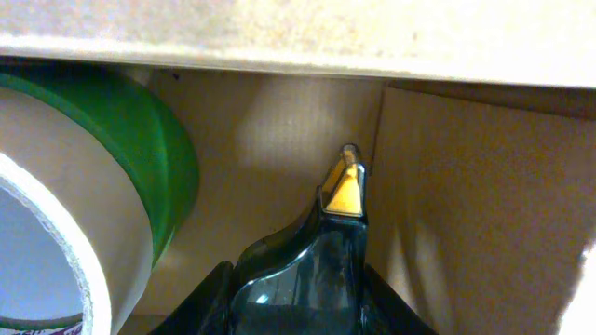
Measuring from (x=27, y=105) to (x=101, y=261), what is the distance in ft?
0.137

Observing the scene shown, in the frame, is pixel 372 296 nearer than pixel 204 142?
Yes

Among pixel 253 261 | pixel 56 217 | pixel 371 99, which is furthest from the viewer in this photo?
pixel 371 99

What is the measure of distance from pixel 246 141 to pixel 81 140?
69mm

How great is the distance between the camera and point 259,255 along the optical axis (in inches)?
3.28

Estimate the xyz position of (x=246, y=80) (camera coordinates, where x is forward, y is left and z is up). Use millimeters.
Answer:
(130, 21, 37)

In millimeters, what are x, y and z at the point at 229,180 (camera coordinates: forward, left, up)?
(144, 31, -6)

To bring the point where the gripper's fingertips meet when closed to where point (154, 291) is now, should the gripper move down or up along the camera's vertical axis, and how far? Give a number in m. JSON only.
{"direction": "down", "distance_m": 0.033}

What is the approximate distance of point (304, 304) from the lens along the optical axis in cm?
7.7

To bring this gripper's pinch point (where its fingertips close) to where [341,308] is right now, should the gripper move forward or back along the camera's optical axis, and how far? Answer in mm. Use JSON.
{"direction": "back", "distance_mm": 18}

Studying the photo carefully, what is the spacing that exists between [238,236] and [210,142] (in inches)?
1.97

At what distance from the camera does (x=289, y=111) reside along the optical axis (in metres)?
0.134

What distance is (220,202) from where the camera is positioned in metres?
0.147

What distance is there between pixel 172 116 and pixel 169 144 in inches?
0.76

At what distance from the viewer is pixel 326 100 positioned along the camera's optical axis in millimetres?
133

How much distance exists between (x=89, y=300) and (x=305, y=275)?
51mm

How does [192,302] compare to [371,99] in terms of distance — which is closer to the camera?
[192,302]

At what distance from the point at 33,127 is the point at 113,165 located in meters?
0.019

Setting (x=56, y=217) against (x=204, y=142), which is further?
(x=204, y=142)

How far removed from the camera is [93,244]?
0.218 ft

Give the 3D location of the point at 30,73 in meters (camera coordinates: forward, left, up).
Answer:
(0.081, 0.071, 0.025)

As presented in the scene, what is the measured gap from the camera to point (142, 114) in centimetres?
10.7

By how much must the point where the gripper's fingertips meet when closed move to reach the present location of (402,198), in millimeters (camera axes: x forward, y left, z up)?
(17, -40, 23)

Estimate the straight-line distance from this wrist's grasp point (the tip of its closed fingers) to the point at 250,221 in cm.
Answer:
6.1

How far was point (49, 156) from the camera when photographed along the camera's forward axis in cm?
6.6

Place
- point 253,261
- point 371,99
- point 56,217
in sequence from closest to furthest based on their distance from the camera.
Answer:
point 56,217 → point 253,261 → point 371,99

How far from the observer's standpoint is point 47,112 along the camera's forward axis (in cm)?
7.5
